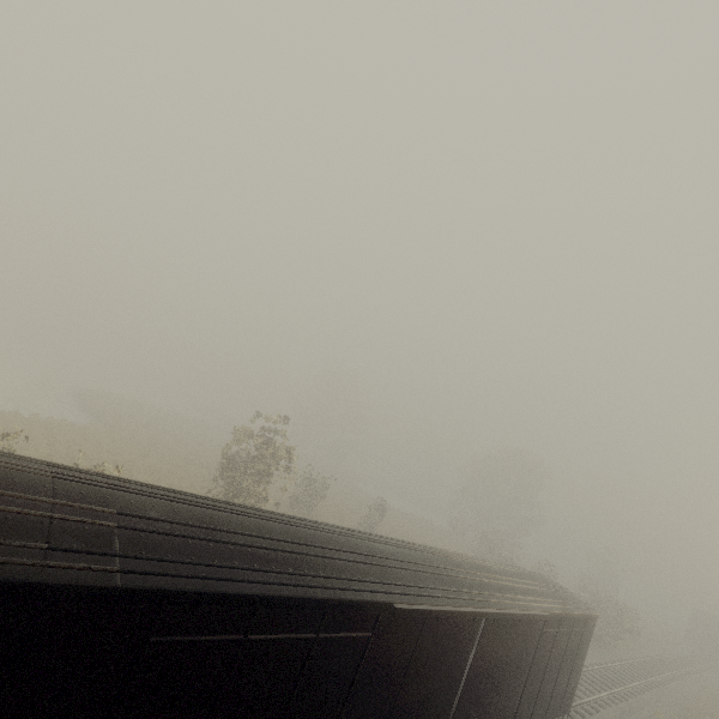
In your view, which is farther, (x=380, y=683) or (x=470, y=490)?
(x=470, y=490)

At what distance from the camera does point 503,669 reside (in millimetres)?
10358

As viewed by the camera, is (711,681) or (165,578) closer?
(165,578)

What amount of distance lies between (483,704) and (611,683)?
20.5 metres

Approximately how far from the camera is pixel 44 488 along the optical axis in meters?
4.89

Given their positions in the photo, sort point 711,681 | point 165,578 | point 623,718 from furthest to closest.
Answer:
point 711,681, point 623,718, point 165,578

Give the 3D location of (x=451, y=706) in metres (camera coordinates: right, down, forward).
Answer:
(2.11, 8.02, 8.86)

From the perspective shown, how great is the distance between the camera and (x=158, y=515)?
18.4 ft

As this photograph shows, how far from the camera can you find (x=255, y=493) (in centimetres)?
1923

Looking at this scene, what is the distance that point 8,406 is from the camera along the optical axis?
87.0 ft

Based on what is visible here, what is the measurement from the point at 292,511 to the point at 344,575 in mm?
24162

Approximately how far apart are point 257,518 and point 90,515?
3.18 meters

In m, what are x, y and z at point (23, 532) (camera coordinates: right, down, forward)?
(-3.58, 1.86, 4.03)

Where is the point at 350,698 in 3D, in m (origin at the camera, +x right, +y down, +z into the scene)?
(-0.16, 5.94, 6.70)

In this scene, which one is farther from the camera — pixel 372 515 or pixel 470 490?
pixel 470 490

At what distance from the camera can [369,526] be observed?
33421mm

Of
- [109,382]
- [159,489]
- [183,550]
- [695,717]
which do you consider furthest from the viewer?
[109,382]

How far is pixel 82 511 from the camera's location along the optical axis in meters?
4.82

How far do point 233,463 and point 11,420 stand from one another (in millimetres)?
14355

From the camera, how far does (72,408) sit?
32.9 metres
